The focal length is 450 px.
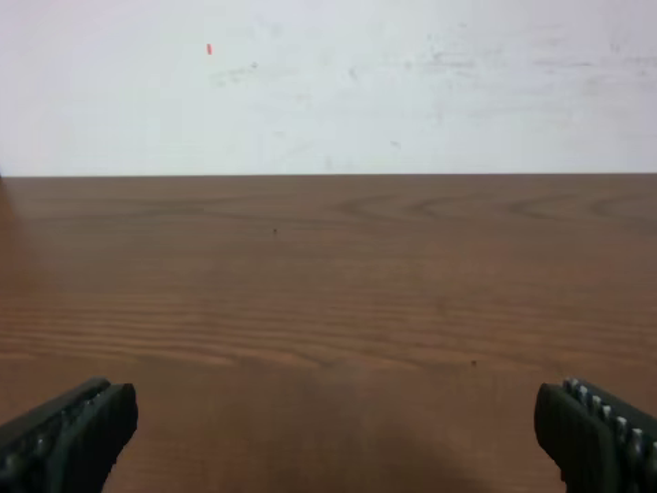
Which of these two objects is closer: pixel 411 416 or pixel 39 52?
pixel 411 416

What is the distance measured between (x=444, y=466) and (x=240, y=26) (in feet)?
1.70

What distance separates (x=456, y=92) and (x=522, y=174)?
14.5 centimetres

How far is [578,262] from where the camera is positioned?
41.8 cm

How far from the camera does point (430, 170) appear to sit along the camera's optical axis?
611 millimetres

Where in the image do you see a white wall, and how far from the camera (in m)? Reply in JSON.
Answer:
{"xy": [363, 82], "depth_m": 0.561}

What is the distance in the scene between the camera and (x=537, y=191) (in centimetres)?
55.1

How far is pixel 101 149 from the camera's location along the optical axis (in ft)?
2.10

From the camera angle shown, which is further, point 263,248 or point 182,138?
point 182,138

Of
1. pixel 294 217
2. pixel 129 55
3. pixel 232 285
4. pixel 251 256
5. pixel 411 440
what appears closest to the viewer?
pixel 411 440

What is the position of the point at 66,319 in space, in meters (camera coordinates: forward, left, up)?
(0.387, 0.227, -0.063)

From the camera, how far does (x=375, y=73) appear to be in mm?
554

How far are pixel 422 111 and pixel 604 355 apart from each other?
36.8 centimetres

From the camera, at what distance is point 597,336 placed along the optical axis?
1.099 feet

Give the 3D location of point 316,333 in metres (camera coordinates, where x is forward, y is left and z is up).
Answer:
(0.355, 0.009, -0.069)

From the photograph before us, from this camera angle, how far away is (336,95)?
57.2 cm

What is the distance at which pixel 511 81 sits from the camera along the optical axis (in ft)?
1.78

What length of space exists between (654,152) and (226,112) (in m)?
0.57
